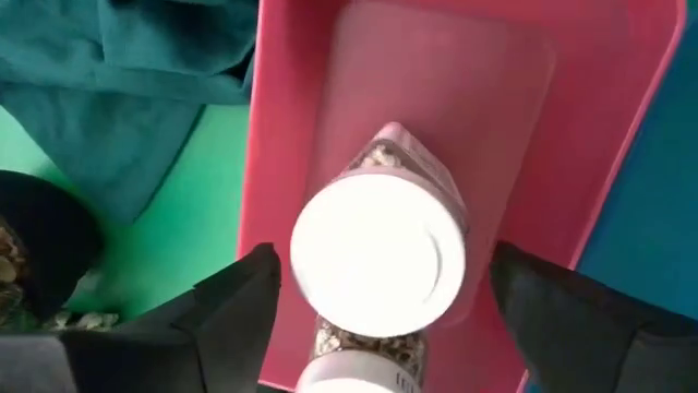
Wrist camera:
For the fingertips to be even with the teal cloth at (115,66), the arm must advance 3.1 inches.
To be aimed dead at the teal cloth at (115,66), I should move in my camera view up.
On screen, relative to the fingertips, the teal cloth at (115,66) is higher.
